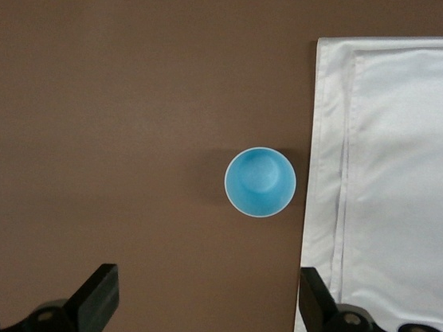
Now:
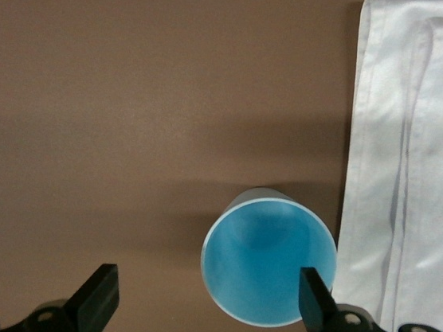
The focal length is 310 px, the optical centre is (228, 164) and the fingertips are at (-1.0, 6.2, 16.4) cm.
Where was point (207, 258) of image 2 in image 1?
[226, 180]
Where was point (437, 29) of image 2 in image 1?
[357, 57]
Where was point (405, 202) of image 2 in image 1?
[347, 160]
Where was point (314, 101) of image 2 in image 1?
[290, 99]
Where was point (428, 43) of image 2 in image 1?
[355, 64]
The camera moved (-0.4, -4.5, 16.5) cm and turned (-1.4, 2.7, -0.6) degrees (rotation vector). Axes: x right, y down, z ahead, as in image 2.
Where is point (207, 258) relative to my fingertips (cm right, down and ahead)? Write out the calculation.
In image 1: (226, 180)
Lens distortion: small
With the camera's turn undone = (226, 180) rotated by (1.4, -2.7, 0.6) degrees = (211, 172)
Parallax in y = 172 - 258 = -86 px
Pixels from centre = 172 - 164 = 8 px
Depth = (focal length * move down - pixels from centre * move ahead) / parallax = (310 * (-4.5) - 8 * 16.5) / (-86) = (-1395 - 132) / (-86) = -1527 / (-86) = 17.8 cm
Right of the camera = (x - centre x) * depth / focal length = (207 - 228) * 17.8 / 310 = -1.2 cm
Down from the camera = (y - centre y) * depth / focal length = (258 - 164) * 17.8 / 310 = 5.4 cm
From the fingertips = (right, down, depth) - fingertips = (-1.2, 5.4, 17.8) - (-1.0, 6.2, 16.4) = (-0.2, -0.8, 1.4) cm
Is that point where the fingertips would close? maybe
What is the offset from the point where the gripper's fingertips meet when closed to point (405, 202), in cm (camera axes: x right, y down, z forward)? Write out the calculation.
In image 1: (347, 160)
Lens distortion: small
With the camera's turn undone = (347, 160) rotated by (1.4, -2.7, 0.6) degrees = (331, 154)
Parallax in x = 331 - 405 = -74 px
Pixels from centre = 331 - 228 = 103 px
Depth = (focal length * move right - pixels from centre * move ahead) / parallax = (310 * (-0.4) - 103 * 16.5) / (-74) = (-124 - 1699.5) / (-74) = -1823.5 / (-74) = 24.6 cm
Right of the camera = (x - centre x) * depth / focal length = (405 - 228) * 24.6 / 310 = 14.0 cm
Down from the camera = (y - centre y) * depth / focal length = (202 - 164) * 24.6 / 310 = 3.0 cm
From the fingertips = (right, down, depth) - fingertips = (14.0, 3.0, 24.6) - (-1.0, 6.2, 16.4) = (15.0, -3.2, 8.2) cm
Is that point where the fingertips would close? no
